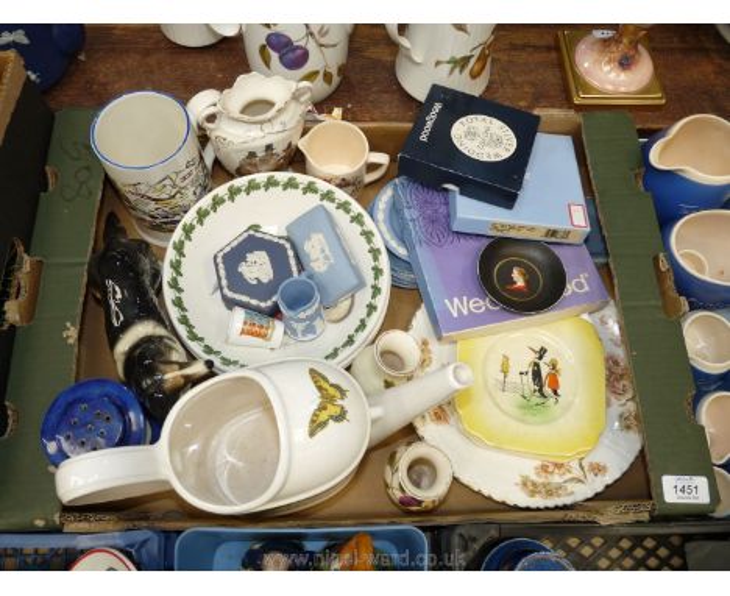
Is the yellow rimmed plate at x=535, y=389 small enough across to fit a 30 cm opening? (yes/no) yes
Is the breadth of the white ceramic mug at x=152, y=159 smaller than 6.1 cm? (yes/no) no
